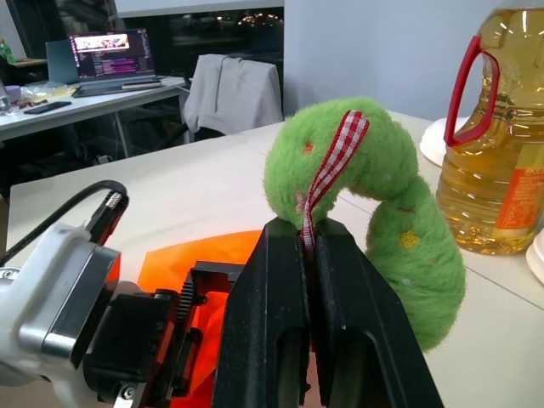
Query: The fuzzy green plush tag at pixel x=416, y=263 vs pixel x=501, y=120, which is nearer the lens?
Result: The fuzzy green plush tag at pixel x=416, y=263 is closest.
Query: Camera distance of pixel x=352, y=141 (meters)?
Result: Somewhere near 0.082 m.
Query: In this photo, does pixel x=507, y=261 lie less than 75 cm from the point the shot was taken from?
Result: Yes
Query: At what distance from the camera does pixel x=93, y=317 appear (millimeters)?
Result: Depth: 122 mm.
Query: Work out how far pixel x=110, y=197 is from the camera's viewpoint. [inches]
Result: It's 6.0 in away.
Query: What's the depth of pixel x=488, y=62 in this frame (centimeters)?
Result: Maybe 28.3 cm.
